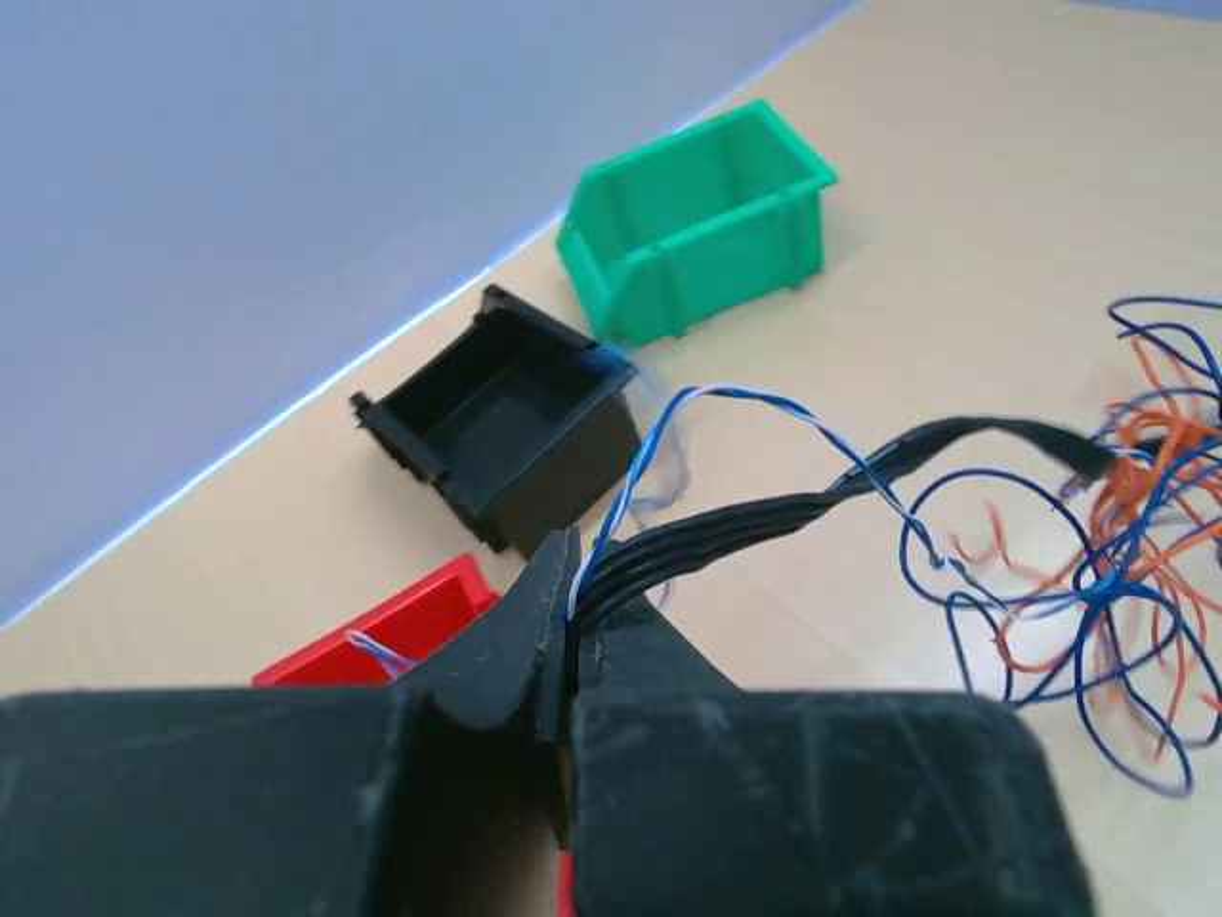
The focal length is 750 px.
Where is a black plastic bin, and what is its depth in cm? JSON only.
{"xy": [516, 425], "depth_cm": 50.8}
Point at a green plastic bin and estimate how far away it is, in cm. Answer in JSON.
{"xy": [676, 195], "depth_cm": 55.9}
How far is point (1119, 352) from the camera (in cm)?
42.5
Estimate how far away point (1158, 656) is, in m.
0.328
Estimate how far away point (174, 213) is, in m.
0.468
